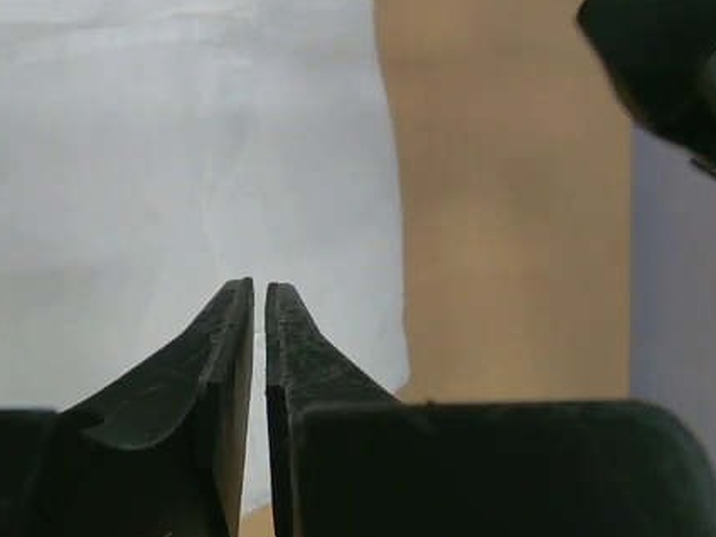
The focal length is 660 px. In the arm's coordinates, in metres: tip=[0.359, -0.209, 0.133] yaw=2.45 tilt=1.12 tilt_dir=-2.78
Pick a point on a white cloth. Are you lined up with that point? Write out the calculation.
White cloth: pixel (34, 157)
Spot straight below the gripper: (47, 271)
Offset right in the image ~ -0.006 m
Offset up in the image ~ 0.038 m
Image right, in the arm's axes = (cos(yaw), sin(yaw)) = (cos(2.45), sin(2.45)) = (-0.770, 0.638)
Image up, in the arm's axes = (-sin(yaw), cos(yaw)) = (-0.638, -0.770)
Move = offset right * image right + offset up * image up = -0.006 * (-0.770, 0.638) + 0.038 * (-0.638, -0.770) = (-0.020, -0.033) m
New position = tip + move = (0.359, -0.209) + (-0.020, -0.033) = (0.339, -0.242) m
Length of the move = sqrt((-0.020)**2 + (-0.033)**2) = 0.039 m
Lined up (within 0.02 m)? 0.039 >= 0.02, so no
